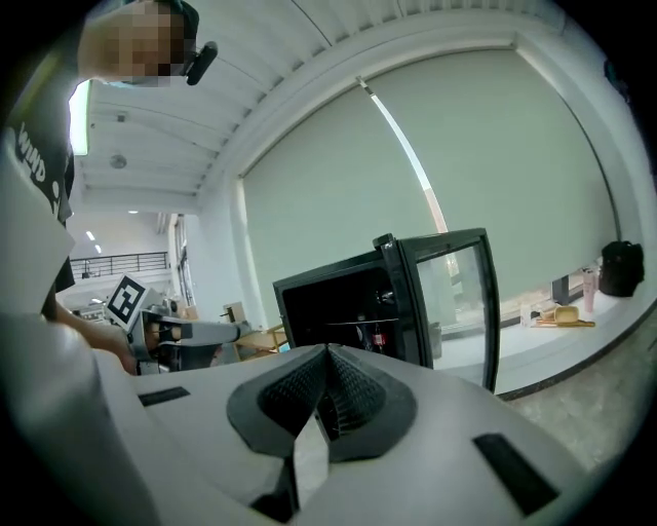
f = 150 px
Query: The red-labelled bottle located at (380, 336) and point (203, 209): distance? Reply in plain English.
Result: The distance from the red-labelled bottle located at (380, 336) to point (203, 209) is 2.885 m.
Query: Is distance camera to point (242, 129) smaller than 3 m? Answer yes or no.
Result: yes
